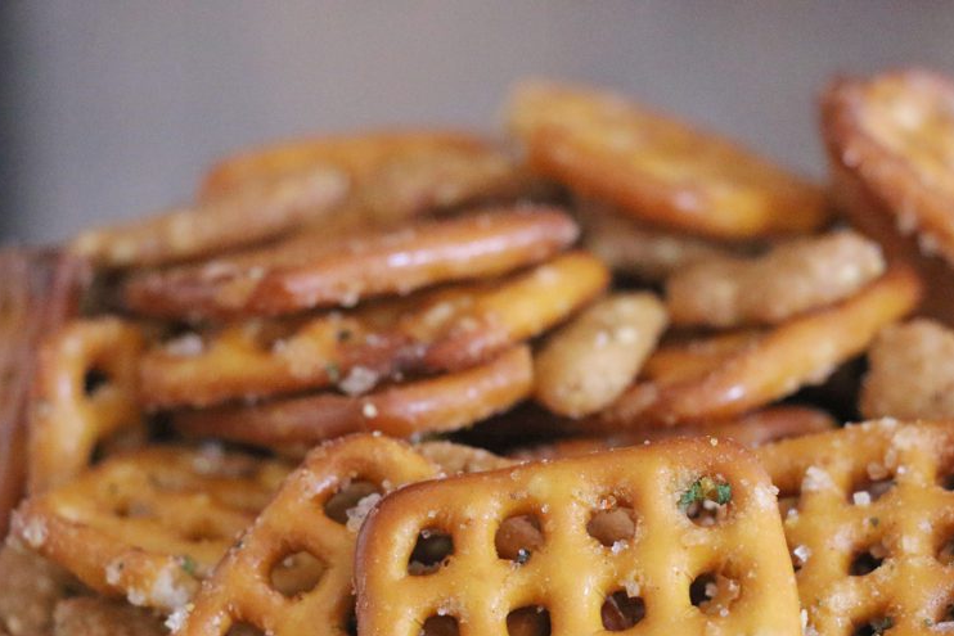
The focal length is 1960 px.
Measure the straight-line distance from the square pretzel near (585, 613) to the golden brown pretzel near (352, 266).
0.033 meters
What is the length of the golden brown pretzel near (352, 266) at its widest or tallest, whichever is longer?
0.031 meters
What's the z-distance of the square pretzel near (585, 613) from the camera?
0.113 meters
how far away is the pretzel near (368, 339) from the camera in this shot
0.134 meters
What's the end-to-end length of the pretzel near (368, 339)?
0.033 meters
Estimate the distance between the camera and the golden brown pretzel near (352, 266).
0.133 meters
